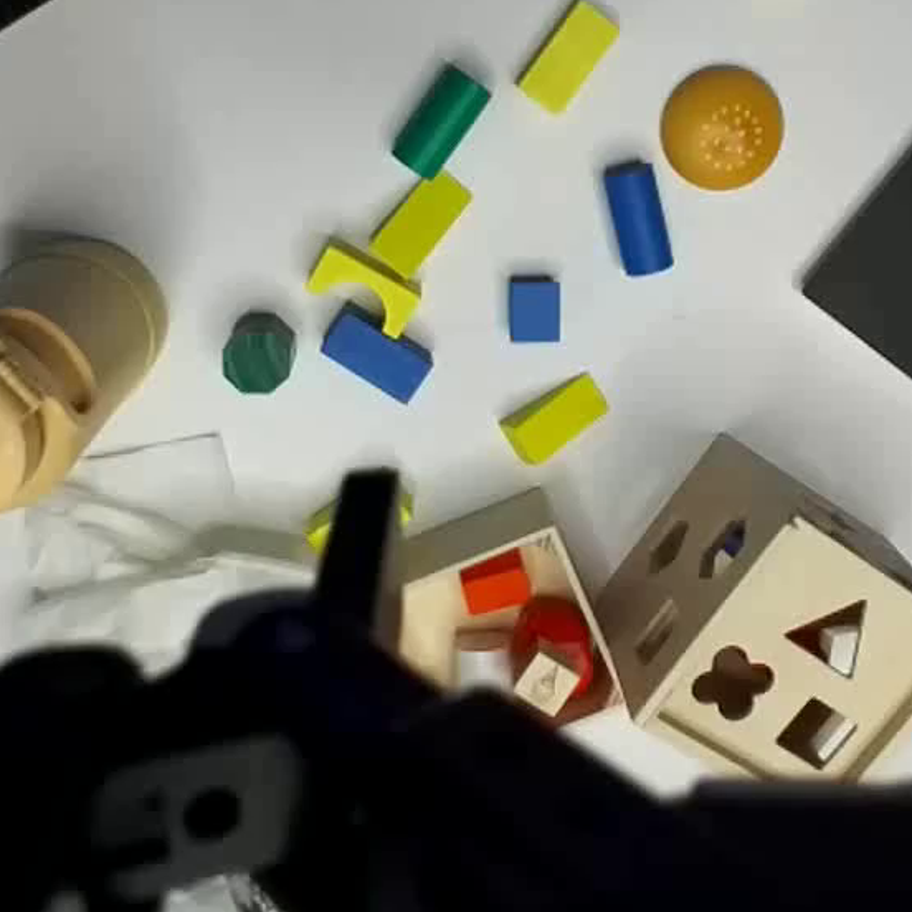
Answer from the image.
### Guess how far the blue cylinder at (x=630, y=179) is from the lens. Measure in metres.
Depth: 0.69 metres.

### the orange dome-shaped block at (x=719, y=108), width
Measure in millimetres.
I'd say 70 millimetres.

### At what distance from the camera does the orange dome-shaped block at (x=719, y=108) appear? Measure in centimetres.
69 centimetres.

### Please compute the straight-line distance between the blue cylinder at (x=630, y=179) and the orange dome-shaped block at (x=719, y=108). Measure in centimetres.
It comes to 7 centimetres.

